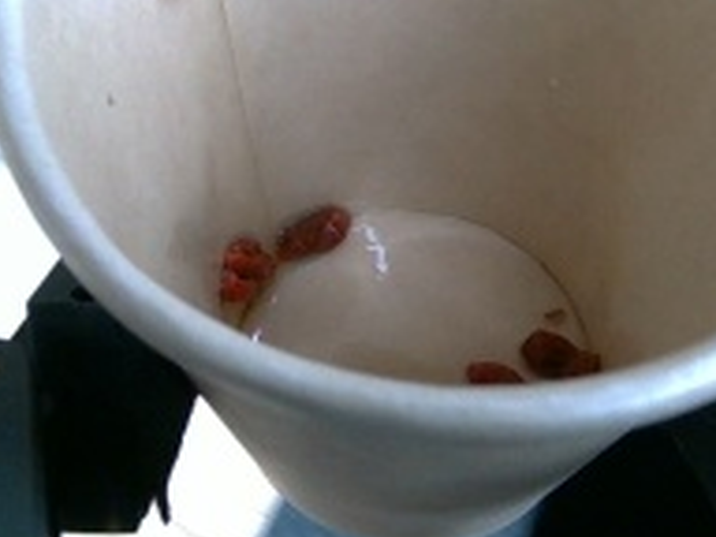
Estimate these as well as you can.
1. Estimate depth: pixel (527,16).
10 centimeters
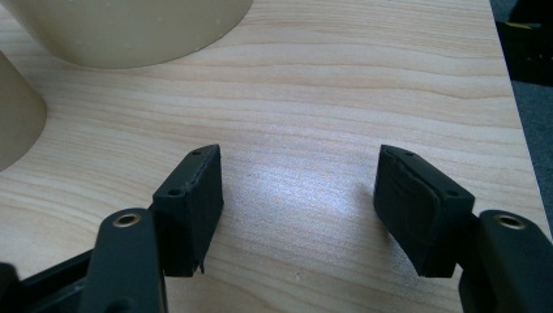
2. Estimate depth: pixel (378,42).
15 centimeters
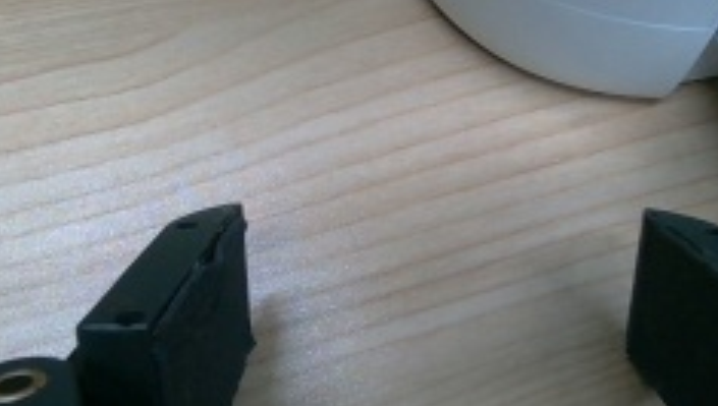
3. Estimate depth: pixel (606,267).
11 centimeters
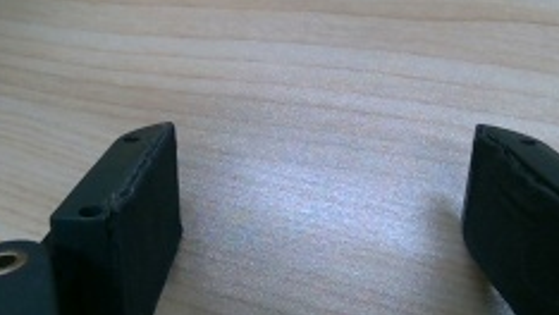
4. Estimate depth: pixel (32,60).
13 centimeters
